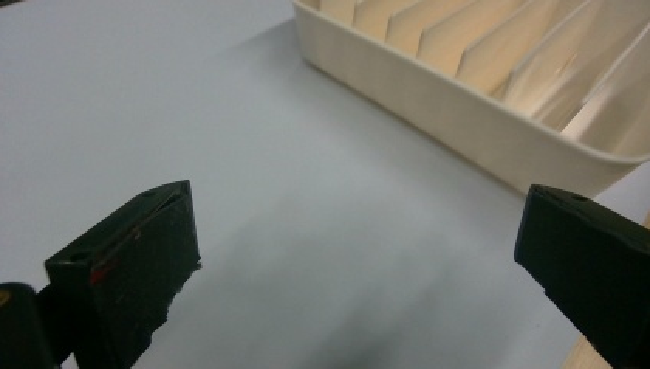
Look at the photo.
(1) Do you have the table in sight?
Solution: Yes
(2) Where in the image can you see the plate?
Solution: This image doesn't seem to have a plate in it.
